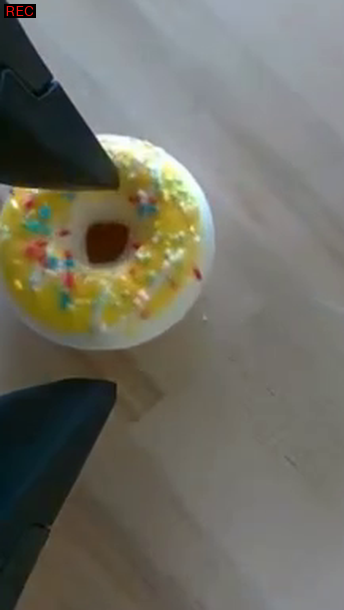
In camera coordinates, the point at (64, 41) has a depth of 127 mm.
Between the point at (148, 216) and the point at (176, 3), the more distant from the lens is the point at (176, 3).
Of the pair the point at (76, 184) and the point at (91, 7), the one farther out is the point at (91, 7).
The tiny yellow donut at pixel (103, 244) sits 108 mm from the camera.
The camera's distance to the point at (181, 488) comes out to 115 mm.
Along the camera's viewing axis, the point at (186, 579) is 113 mm out.
